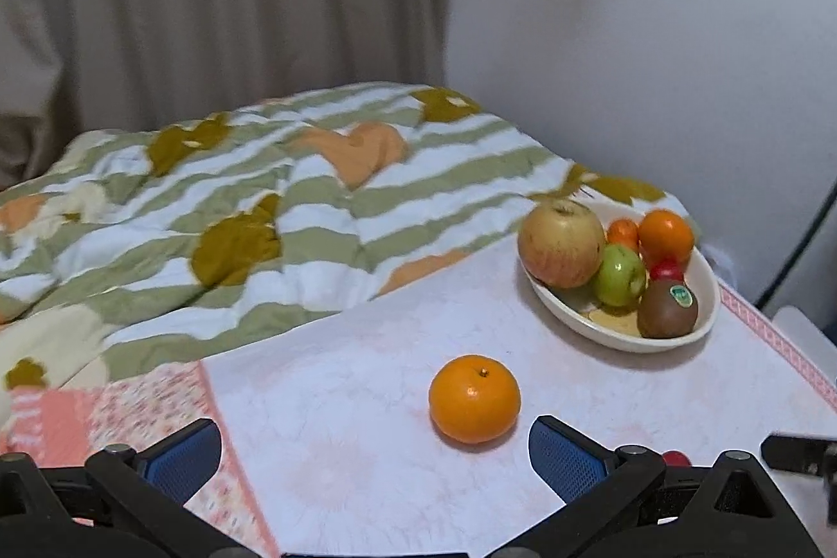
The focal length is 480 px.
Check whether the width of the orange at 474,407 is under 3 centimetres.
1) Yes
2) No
2

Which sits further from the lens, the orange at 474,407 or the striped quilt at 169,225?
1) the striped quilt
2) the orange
1

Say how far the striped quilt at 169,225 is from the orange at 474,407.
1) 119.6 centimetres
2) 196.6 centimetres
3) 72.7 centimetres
3

